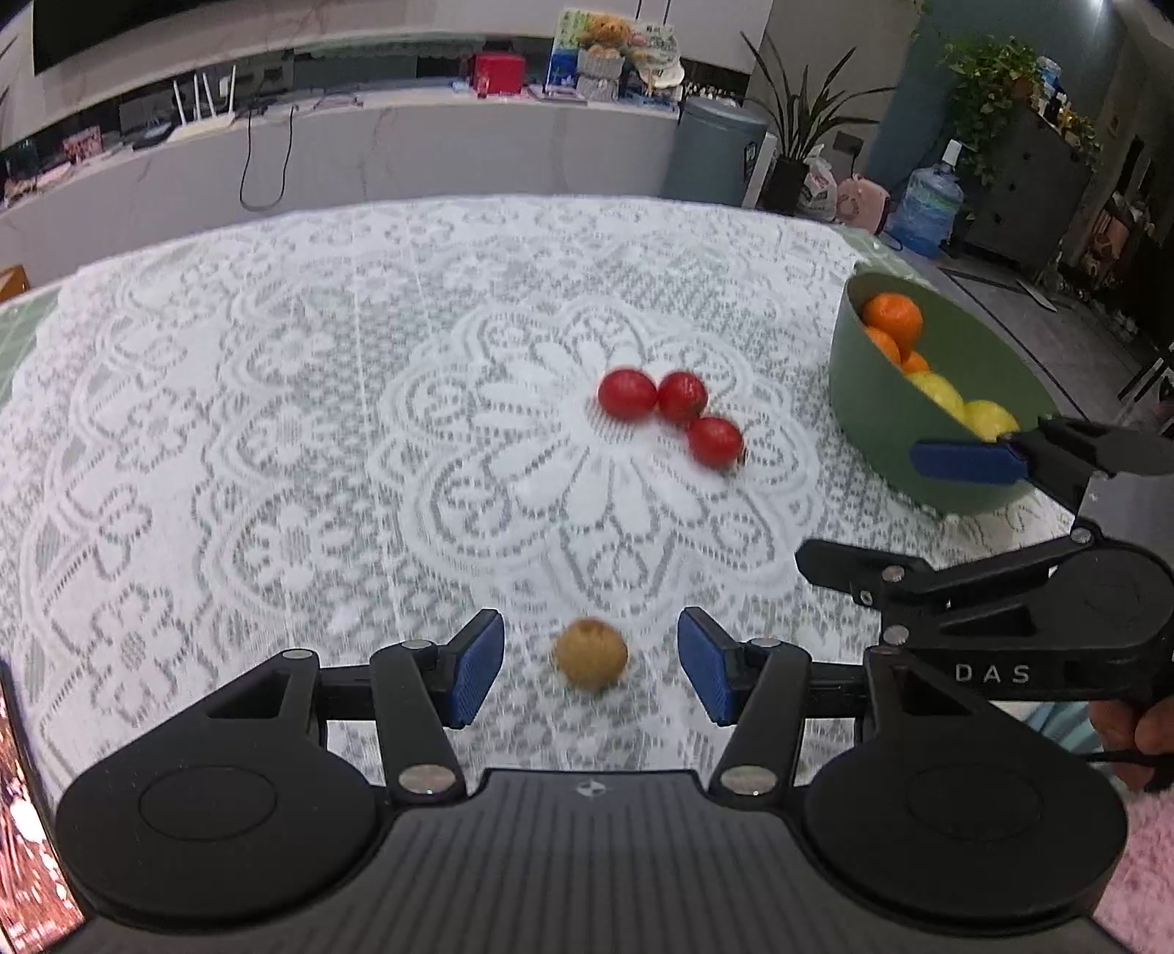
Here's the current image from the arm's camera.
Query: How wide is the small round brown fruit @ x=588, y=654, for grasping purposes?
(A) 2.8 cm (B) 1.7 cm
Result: (A) 2.8 cm
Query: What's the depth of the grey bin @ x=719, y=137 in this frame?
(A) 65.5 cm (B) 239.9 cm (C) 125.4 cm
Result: (C) 125.4 cm
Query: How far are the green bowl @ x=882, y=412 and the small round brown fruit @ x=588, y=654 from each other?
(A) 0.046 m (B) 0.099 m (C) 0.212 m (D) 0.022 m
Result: (C) 0.212 m
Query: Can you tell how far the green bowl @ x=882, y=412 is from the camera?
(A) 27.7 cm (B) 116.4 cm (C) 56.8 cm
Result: (A) 27.7 cm
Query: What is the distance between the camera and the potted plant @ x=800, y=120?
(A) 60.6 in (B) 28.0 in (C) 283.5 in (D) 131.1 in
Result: (A) 60.6 in
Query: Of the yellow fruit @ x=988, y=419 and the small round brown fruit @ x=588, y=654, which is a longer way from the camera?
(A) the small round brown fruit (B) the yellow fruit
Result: (B) the yellow fruit
